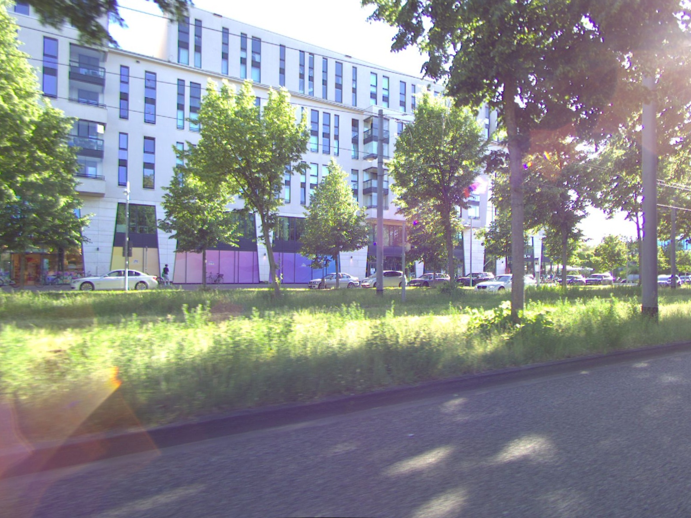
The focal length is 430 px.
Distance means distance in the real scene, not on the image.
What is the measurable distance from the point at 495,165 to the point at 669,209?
36398 millimetres

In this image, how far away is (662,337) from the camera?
8543 mm

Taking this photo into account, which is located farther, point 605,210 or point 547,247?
point 547,247

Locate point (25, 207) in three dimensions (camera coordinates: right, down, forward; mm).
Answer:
(-16207, -2506, 20946)

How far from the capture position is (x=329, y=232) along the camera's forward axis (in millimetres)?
30382

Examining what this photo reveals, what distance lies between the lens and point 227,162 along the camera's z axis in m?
15.2

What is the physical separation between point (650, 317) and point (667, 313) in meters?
2.72

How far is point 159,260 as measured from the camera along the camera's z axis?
3810cm

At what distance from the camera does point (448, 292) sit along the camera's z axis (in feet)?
67.0

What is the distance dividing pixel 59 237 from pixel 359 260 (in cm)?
3215

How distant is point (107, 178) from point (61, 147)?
2554 centimetres

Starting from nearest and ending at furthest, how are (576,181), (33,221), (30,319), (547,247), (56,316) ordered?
1. (30,319)
2. (56,316)
3. (33,221)
4. (576,181)
5. (547,247)

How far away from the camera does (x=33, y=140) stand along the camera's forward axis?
12.7 meters

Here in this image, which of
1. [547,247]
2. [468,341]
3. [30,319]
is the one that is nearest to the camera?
[468,341]

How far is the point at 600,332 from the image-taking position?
25.0 ft

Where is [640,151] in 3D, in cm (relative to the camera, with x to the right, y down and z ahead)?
(850, -300, 1262)

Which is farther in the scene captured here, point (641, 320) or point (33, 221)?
point (33, 221)

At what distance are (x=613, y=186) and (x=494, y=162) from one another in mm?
29083

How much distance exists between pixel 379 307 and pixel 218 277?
29.7m

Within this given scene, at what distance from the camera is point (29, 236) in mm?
22607

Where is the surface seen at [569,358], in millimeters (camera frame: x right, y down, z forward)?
(3377, 1449, 6536)

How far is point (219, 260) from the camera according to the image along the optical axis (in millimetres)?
41125
